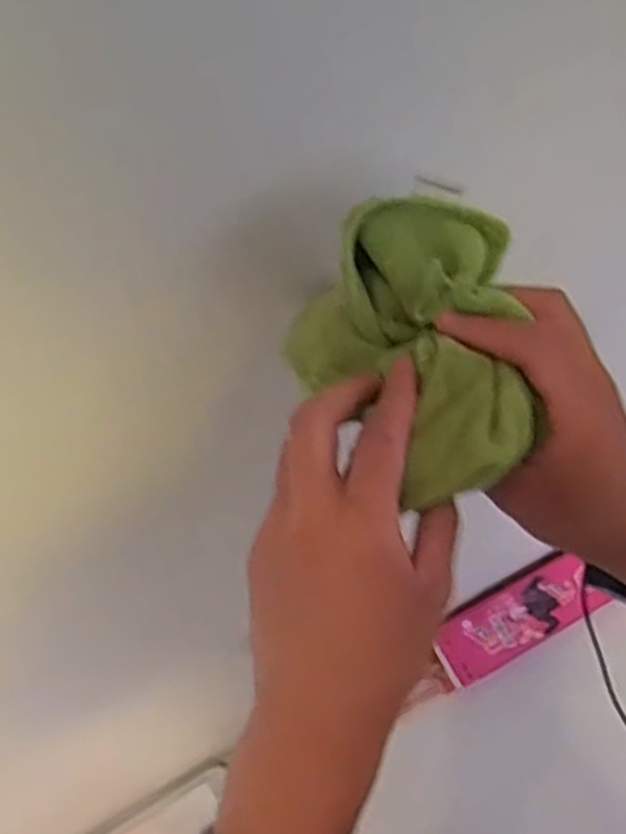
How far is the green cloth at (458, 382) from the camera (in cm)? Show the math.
Edges: (413, 196), (413, 512)
Real span: about 13.5 cm
Apparent span = 512 - 196 = 316 px
Focal length: about 830 px
Distance = focal length * real span / apparent span = 830 * 13.5 / 316 = 35.5 cm
